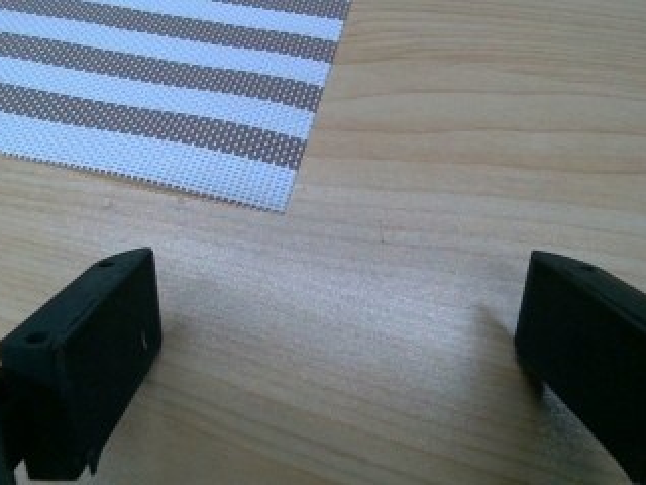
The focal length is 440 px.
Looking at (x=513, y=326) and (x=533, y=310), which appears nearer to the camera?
(x=533, y=310)

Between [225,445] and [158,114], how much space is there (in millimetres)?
96

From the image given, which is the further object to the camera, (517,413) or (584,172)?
(584,172)

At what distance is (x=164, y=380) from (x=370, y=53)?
11.9 centimetres

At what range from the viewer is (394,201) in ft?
0.393

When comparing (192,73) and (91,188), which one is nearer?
(91,188)

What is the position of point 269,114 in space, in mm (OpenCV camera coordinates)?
(-16, -39, 133)

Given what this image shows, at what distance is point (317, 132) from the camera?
0.130 metres

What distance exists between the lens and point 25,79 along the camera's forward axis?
5.34 inches

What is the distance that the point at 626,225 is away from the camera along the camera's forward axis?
12.0cm

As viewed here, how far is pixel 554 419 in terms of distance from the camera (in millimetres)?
95

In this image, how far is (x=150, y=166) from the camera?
0.121 metres

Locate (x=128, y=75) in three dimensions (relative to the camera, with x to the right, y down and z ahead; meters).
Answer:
(-0.063, -0.054, 0.138)

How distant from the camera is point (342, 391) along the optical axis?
95 millimetres

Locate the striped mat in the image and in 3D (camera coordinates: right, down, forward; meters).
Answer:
[206, 132], at (-0.034, -0.033, 0.128)

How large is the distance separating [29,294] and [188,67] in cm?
8.4

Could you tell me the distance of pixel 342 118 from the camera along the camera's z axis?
133 mm
